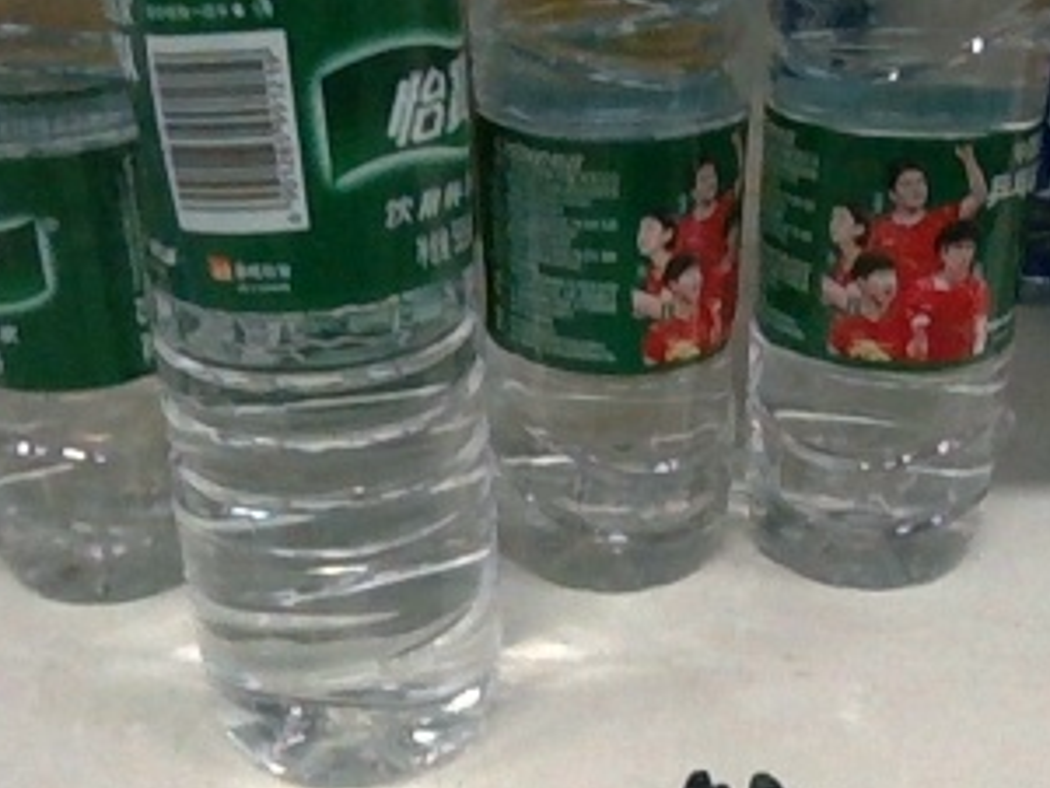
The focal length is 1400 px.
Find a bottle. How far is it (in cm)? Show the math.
Pixel: (911, 8)
Edges: (770, 90), (1037, 122)
Span in the image = sqrt((1037 - 770)^2 + (122 - 90)^2) = 269 px
Real span ≈ 5.8 cm
Distance from the camera = focal length * real span / span in the image = 1400 * 5.8 / 269 = 30.2 cm
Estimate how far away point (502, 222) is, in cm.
31.3
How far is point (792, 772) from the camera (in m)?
0.29
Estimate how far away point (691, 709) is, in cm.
31.4
